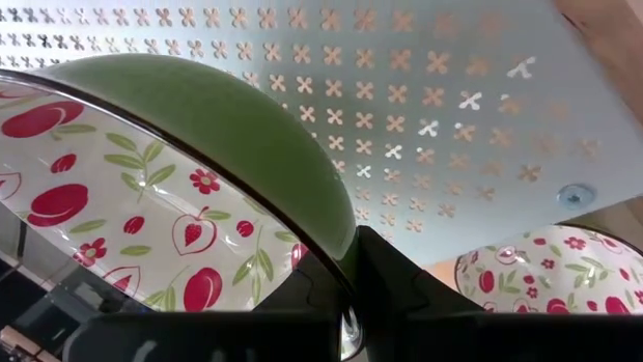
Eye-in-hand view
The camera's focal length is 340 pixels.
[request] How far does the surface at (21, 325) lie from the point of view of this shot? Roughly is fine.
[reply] 212 centimetres.
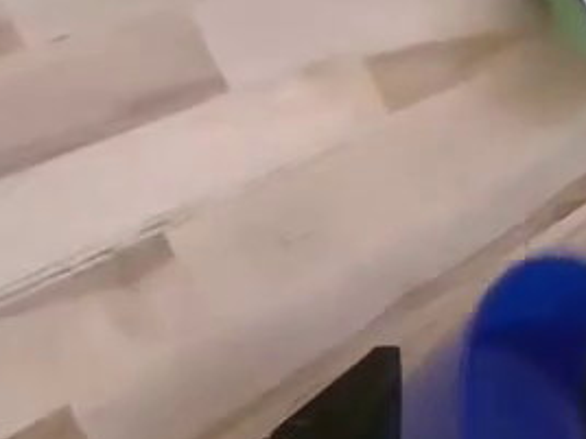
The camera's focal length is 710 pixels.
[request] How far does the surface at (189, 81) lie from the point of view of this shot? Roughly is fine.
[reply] 33 centimetres.
